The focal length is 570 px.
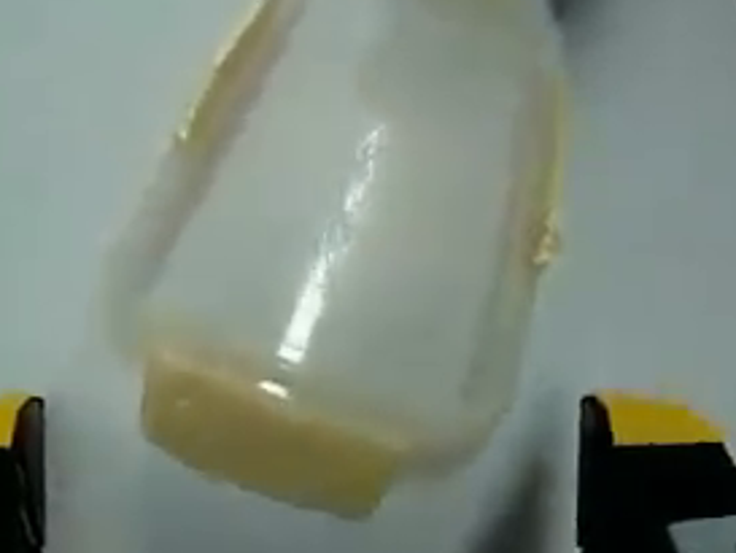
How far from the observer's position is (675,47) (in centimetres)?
22.9

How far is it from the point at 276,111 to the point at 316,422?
0.10m

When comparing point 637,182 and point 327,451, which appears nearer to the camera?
point 327,451

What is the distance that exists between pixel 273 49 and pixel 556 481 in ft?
0.55

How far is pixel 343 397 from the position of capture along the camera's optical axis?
149 mm

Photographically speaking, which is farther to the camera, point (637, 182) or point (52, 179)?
point (637, 182)

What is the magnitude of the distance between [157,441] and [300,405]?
0.04 metres

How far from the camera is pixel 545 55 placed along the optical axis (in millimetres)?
209

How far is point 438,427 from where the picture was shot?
0.15 m

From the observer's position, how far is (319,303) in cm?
15.7

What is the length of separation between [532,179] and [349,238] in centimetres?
6.6

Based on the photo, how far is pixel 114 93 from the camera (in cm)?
17.0

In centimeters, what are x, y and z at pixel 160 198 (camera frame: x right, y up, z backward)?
(-6.1, 2.1, -16.0)

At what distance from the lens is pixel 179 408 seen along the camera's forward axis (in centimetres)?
13.7

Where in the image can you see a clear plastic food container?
(349, 211)

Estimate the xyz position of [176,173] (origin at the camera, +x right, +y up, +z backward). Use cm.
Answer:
(-5.8, 2.9, -16.4)

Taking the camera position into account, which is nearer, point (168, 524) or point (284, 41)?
point (168, 524)

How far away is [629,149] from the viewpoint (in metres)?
0.20

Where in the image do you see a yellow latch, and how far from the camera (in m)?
(273, 457), 0.138 m
